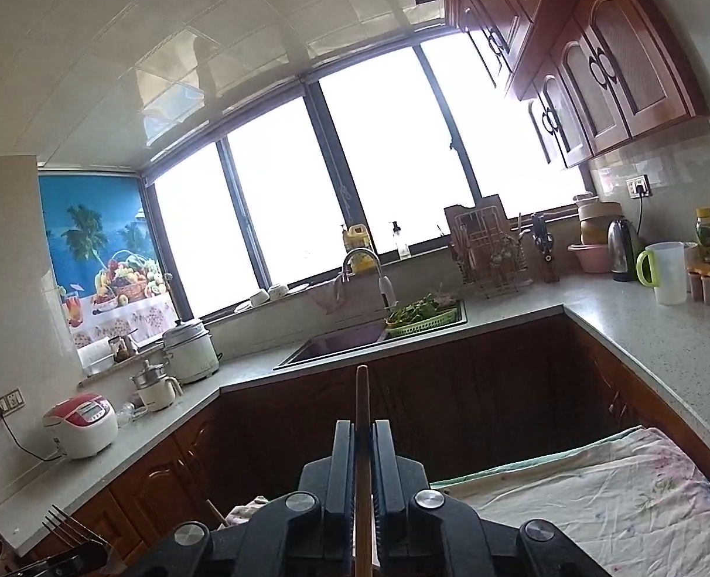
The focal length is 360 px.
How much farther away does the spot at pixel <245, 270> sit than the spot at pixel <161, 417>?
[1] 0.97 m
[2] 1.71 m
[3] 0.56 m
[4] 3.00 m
1
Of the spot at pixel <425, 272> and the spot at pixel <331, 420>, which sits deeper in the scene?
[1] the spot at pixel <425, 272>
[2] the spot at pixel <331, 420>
1
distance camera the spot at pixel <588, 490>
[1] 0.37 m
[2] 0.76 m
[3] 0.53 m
1
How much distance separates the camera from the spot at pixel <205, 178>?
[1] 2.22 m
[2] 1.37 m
1
